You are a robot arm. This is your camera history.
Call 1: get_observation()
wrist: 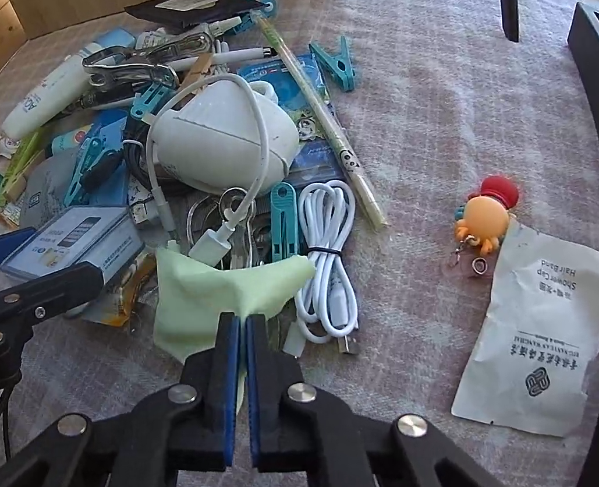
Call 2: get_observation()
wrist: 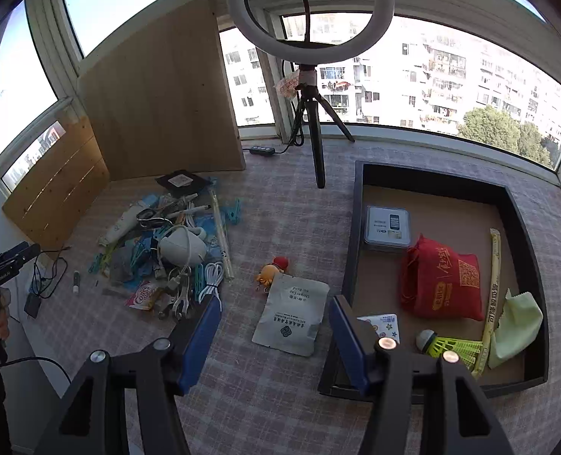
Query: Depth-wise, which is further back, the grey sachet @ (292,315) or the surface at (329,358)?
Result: Looks like the grey sachet @ (292,315).
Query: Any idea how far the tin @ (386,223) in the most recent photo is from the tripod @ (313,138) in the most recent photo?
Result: Approximately 19.5 cm.
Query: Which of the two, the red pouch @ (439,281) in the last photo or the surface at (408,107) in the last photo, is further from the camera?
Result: The surface at (408,107) in the last photo is the farther one.
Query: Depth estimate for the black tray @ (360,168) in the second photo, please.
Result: The camera is 36.0 cm from the black tray @ (360,168) in the second photo.
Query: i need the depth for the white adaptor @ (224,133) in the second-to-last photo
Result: It's about 15.5 cm away.
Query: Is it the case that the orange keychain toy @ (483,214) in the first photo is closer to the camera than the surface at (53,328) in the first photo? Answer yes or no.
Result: yes
